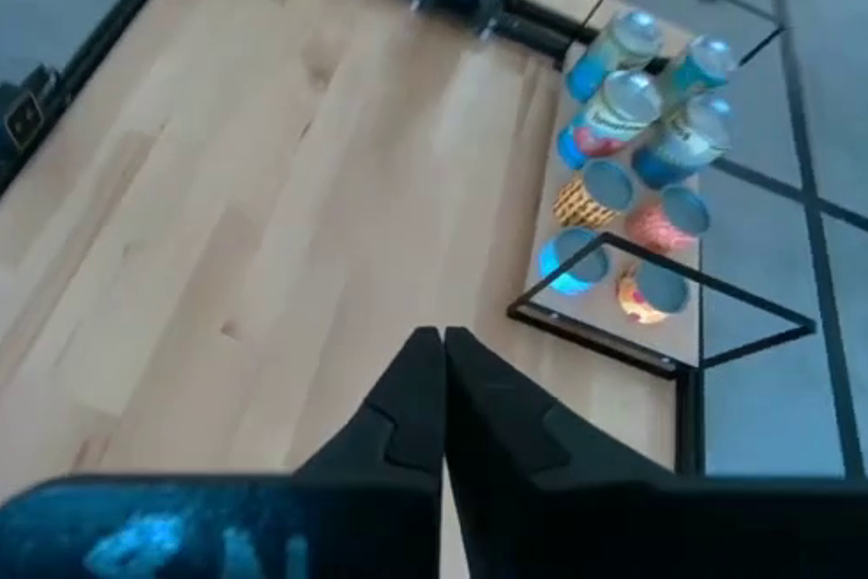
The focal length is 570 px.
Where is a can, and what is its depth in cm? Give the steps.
Position in the image: (620, 112)
Edges: (589, 101), (629, 141)
Apparent size = √((629 − 589)² + (141 − 101)²) = 57 px
Actual size ≈ 6.0 cm
Distance from the camera = focal length × actual size ÷ apparent size = 570 × 6.0 ÷ 57 = 60.0 cm
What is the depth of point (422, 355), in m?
0.09
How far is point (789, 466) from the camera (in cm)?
160.2
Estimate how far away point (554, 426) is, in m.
0.07
